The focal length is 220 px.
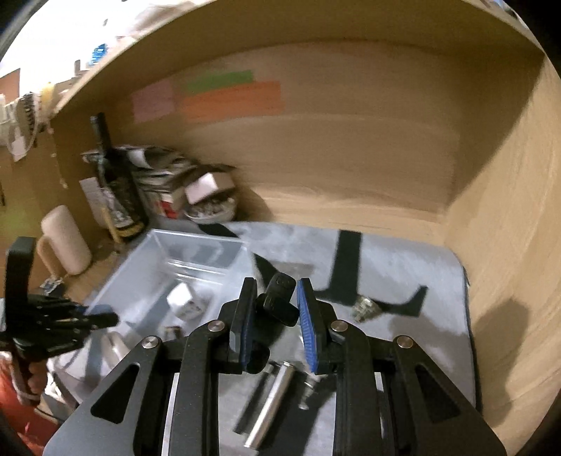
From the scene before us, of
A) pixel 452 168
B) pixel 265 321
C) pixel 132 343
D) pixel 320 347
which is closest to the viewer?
pixel 320 347

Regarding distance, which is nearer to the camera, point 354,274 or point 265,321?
point 265,321

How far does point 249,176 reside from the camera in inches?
16.51

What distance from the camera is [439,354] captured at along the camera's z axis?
6.49 inches

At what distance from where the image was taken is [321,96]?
290 millimetres

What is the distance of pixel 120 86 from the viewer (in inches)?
13.38

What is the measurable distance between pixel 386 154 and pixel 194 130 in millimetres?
373

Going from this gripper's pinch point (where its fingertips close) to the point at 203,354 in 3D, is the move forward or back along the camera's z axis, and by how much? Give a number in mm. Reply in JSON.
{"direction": "back", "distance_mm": 68}

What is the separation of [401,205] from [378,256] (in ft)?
0.407

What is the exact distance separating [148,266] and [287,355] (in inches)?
9.01

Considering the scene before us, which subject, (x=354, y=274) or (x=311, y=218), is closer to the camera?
(x=354, y=274)

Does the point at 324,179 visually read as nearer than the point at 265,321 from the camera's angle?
No

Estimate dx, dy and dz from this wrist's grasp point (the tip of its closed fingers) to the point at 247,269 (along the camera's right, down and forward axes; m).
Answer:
(-0.035, 0.011, 0.141)

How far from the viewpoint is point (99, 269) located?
0.348 m

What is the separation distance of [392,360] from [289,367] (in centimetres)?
15.8

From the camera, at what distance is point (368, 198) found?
0.365 metres

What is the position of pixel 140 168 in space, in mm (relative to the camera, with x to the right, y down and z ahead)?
(-260, -125, 352)

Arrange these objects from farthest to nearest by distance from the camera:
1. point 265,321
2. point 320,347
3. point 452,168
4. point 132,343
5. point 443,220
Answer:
point 443,220 → point 452,168 → point 132,343 → point 265,321 → point 320,347

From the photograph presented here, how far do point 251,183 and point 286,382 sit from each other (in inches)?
14.05

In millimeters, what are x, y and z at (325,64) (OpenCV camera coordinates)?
(80, -262, 254)

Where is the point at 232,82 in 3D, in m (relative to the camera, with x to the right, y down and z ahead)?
(-0.073, -0.267, 0.313)

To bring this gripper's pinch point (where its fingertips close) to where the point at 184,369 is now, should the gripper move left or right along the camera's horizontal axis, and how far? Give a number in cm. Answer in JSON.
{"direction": "left", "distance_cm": 2.9}

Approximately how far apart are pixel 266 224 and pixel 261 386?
0.278 meters

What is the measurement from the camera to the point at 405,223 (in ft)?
1.190

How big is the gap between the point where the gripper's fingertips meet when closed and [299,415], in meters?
0.140

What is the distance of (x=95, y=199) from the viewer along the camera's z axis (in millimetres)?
381

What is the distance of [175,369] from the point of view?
0.207 ft
